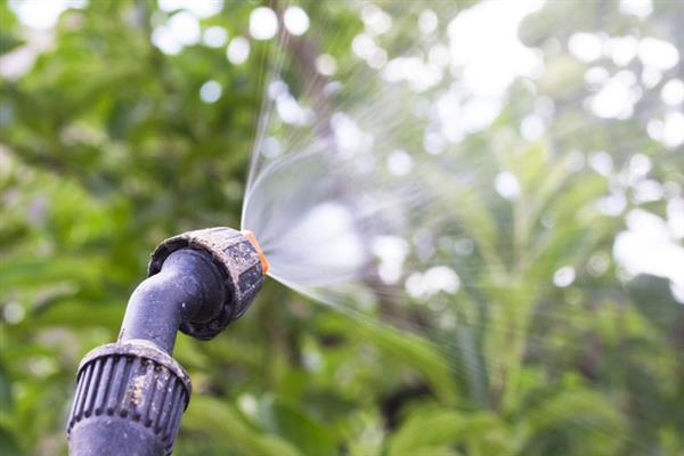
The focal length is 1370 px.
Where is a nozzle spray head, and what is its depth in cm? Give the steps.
Location: (231, 269)
Edge pixels: (210, 228), (230, 320)
Size in pixels = √((230 - 210)² + (320 - 228)²) = 94 px
Real size ≈ 2.0 cm
Depth = focal length × real size / size in pixels = 1370 × 2.0 / 94 = 29.1 cm
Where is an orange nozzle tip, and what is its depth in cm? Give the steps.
Location: (258, 249)
Edge pixels: (246, 229), (267, 271)
Size in pixels = √((267 - 246)² + (271 - 229)²) = 47 px
Real size ≈ 1.0 cm
Depth = focal length × real size / size in pixels = 1370 × 1.0 / 47 = 29.1 cm
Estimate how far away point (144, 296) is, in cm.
26.8
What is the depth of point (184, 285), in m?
0.275
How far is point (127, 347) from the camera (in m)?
0.257
